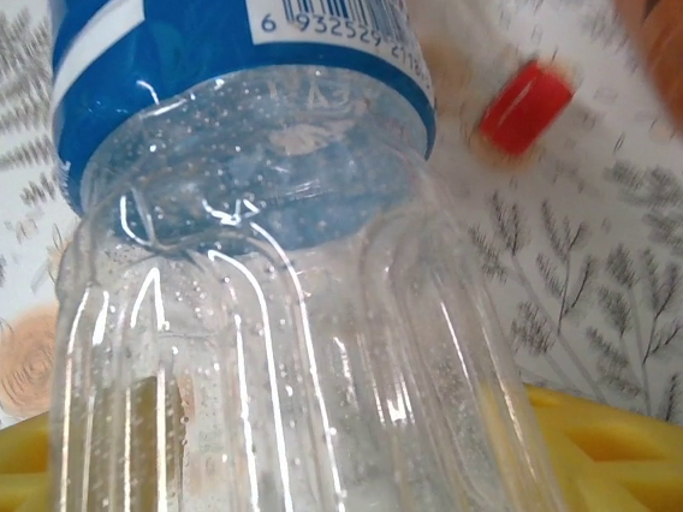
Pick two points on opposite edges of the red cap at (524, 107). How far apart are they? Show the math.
Physical span ≈ 1.9 cm
Opposite edges: (503, 88), (547, 127)
Apparent span = sqrt((547 - 503)^2 + (127 - 88)^2) = 59 px
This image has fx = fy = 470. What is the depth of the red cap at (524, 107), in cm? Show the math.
Distance from the camera = focal length * physical span / apparent span = 470 * 1.9 / 59 = 15.1 cm
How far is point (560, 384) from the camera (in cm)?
16.5
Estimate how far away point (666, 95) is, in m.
0.16
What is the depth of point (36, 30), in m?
0.22
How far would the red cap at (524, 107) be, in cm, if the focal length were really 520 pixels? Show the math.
Distance from the camera = focal length * physical span / apparent span = 520 * 1.9 / 59 = 16.7 cm
